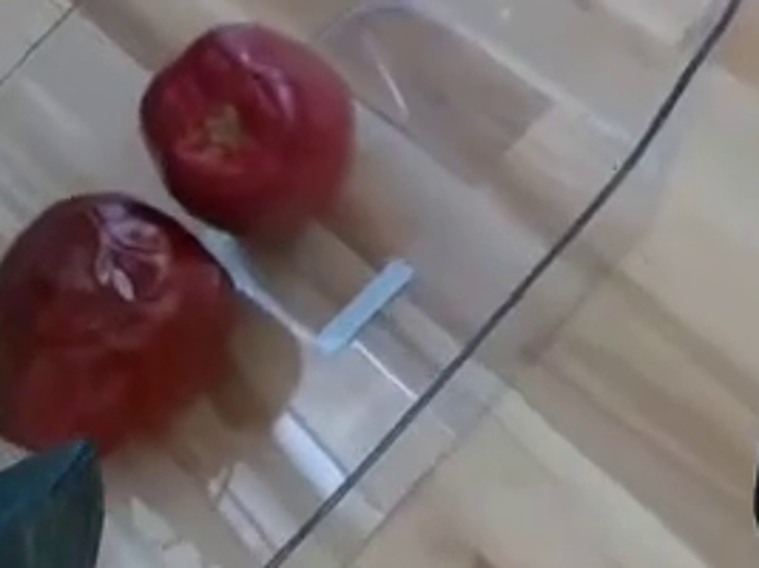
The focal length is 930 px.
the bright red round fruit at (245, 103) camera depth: 26.9 centimetres
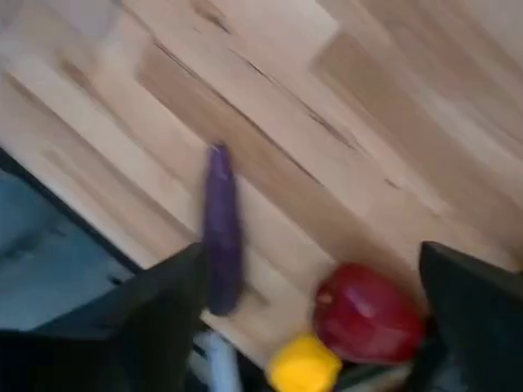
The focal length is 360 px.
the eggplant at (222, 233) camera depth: 28.8 centimetres
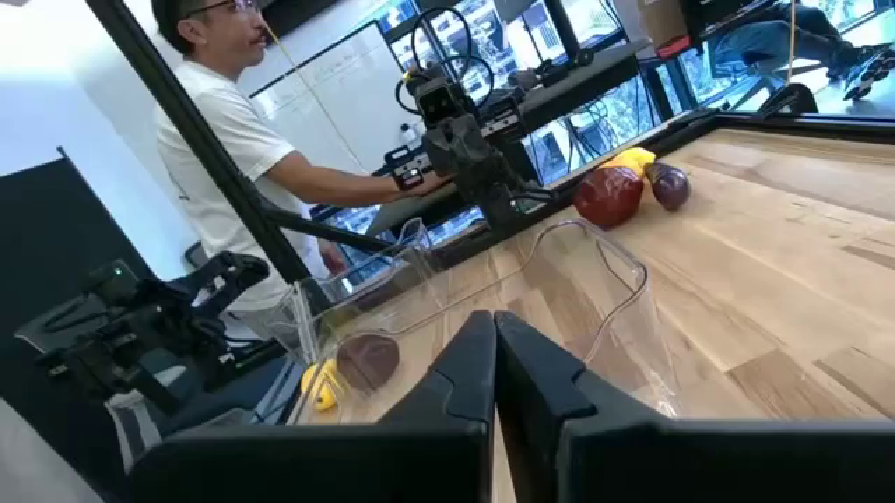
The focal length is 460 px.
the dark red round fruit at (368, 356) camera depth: 52.3 centimetres
